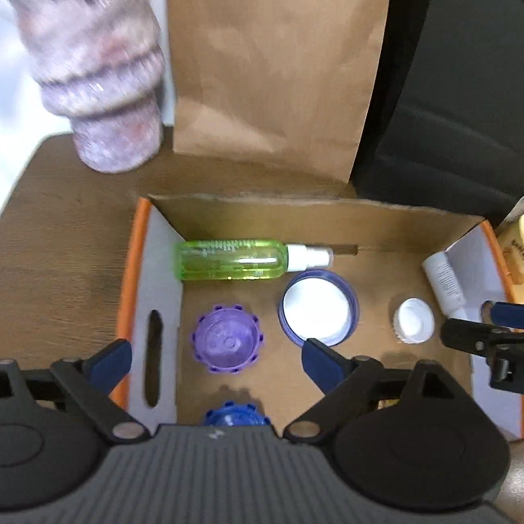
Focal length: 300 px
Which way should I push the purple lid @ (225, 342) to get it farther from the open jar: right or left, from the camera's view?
left
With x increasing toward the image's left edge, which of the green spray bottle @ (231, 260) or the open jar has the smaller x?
the open jar
